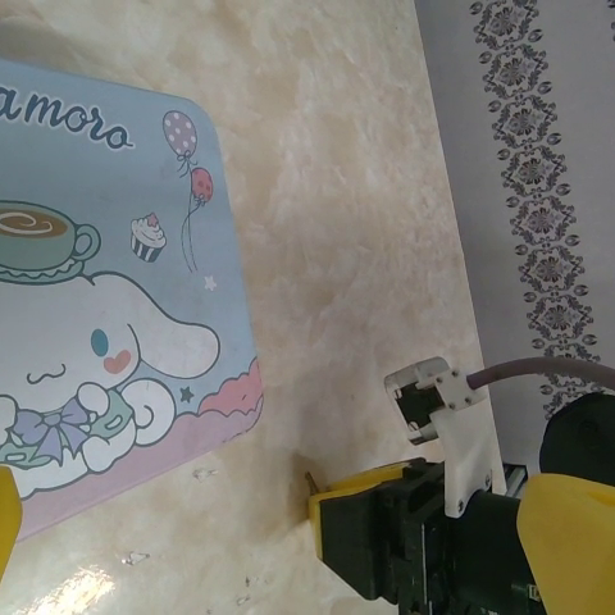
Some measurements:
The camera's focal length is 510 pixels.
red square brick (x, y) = not in frame
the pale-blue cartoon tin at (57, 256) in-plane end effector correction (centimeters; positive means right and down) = [-6, -2]
